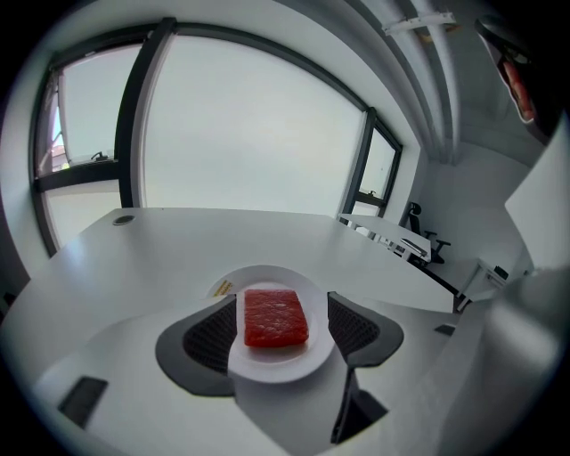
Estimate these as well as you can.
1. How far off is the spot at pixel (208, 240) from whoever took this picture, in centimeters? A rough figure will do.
Approximately 26cm.
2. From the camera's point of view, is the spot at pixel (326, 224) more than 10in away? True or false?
true
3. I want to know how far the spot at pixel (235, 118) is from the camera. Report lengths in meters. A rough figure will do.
I'd estimate 0.59m.
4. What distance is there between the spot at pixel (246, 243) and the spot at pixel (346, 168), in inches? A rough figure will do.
~48in
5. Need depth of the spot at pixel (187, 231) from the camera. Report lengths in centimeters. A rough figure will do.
The spot at pixel (187, 231) sits about 27cm away.
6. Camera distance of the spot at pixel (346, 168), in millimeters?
That's 1124mm.
